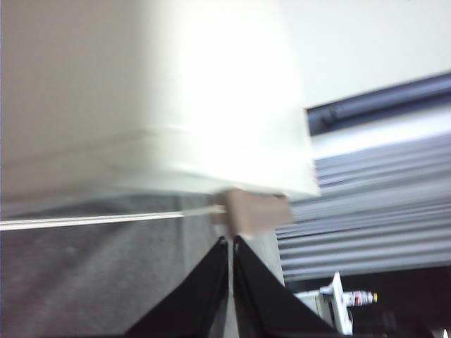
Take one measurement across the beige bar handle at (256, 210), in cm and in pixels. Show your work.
Real size ~ 2.5 cm
Edge pixels: (253, 192), (262, 233)
Size in pixels = sqrt((262 - 253)**2 + (233 - 192)**2) = 42 px
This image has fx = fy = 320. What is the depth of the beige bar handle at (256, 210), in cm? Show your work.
Distance from the camera = focal length * real size / size in pixels = 320 * 2.5 / 42 = 19.0 cm
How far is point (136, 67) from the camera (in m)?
0.115
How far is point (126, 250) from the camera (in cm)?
36.4
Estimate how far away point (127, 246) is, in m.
0.367
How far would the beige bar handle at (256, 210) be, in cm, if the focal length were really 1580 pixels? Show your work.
Distance from the camera = focal length * real size / size in pixels = 1580 * 2.5 / 42 = 94.0 cm
